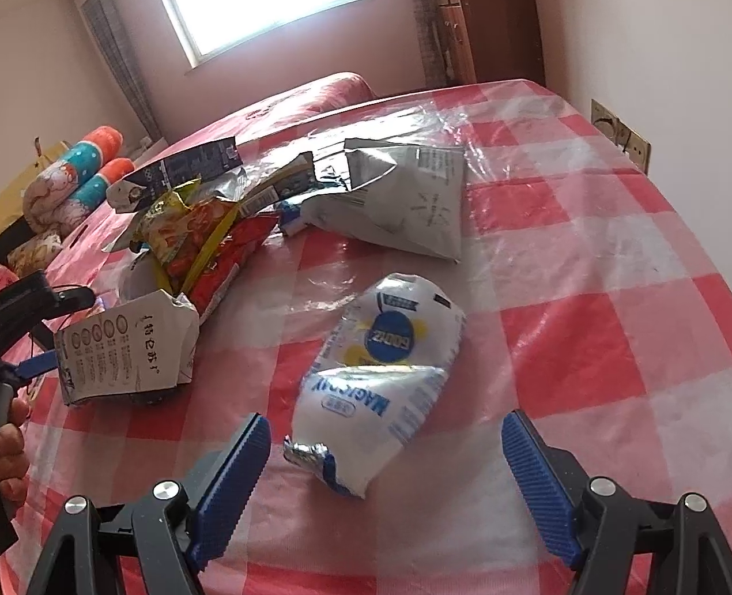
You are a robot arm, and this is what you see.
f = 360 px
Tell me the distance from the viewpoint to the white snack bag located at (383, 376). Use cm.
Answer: 13.3cm
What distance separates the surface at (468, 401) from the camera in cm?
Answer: 13.4cm
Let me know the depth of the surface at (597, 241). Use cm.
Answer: 16.6cm
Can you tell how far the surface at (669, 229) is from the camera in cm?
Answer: 15.4cm
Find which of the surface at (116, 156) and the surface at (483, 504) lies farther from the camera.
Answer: the surface at (116, 156)
